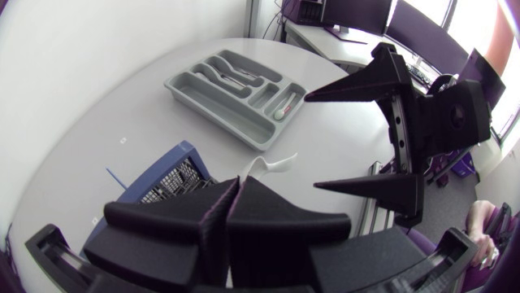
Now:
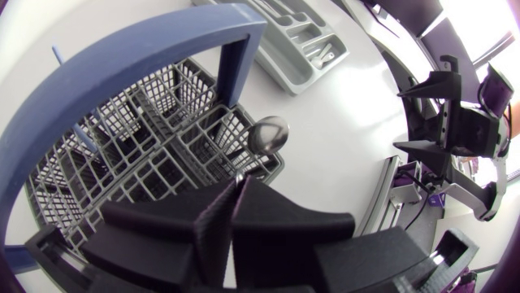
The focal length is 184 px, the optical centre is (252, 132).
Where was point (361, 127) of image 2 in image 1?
[335, 152]
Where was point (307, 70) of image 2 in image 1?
[271, 126]
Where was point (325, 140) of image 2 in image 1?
[299, 176]
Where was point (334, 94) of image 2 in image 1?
[302, 136]
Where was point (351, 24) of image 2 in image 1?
[312, 60]
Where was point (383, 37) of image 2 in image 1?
[350, 54]
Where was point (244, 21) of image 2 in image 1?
[180, 152]
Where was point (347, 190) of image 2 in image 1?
[330, 208]
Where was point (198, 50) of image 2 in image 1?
[167, 169]
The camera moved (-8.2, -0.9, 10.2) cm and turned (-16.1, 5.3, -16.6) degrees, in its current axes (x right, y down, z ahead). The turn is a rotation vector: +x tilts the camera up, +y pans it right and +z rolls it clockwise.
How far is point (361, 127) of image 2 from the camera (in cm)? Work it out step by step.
In image 1: (335, 152)
Lens distortion: too large to triangulate
Depth ~ 37.2 cm
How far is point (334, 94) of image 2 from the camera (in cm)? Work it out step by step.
In image 1: (302, 136)
Lens distortion: too large to triangulate
Depth ~ 37.3 cm
